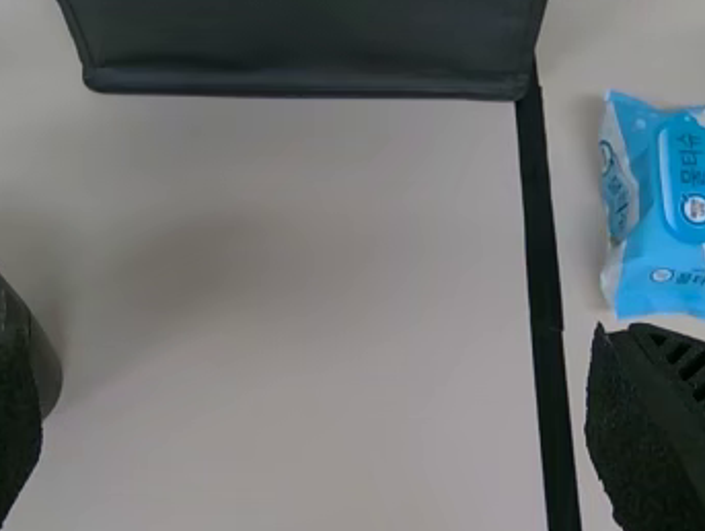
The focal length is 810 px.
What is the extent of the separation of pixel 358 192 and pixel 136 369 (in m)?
0.170

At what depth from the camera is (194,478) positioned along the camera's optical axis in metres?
0.425

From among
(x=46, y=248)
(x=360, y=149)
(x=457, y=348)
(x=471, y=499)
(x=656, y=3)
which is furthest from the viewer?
(x=656, y=3)

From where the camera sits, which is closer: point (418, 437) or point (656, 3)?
point (418, 437)

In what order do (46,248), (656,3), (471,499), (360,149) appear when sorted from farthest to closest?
(656,3)
(360,149)
(46,248)
(471,499)

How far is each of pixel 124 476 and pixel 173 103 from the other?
9.64 inches

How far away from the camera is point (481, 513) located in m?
0.416

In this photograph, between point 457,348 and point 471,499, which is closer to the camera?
point 471,499

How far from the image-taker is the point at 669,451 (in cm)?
8.6

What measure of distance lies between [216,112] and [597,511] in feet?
1.105

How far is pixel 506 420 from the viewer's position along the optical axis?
1.440 ft

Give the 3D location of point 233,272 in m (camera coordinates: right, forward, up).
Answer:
(-0.070, 0.481, -0.005)

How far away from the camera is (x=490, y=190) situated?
19.95 inches

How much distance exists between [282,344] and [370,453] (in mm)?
80

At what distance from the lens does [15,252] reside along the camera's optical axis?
19.24 inches

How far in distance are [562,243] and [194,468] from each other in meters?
0.252

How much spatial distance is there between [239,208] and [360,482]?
18.4 cm

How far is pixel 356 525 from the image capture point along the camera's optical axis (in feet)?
1.358

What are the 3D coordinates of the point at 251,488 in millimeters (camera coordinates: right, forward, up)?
(-53, 423, -118)

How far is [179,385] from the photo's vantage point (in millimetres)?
449

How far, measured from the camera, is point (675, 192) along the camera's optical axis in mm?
440

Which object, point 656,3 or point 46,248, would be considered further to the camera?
point 656,3

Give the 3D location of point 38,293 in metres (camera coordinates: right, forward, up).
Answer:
(-0.184, 0.476, -0.017)
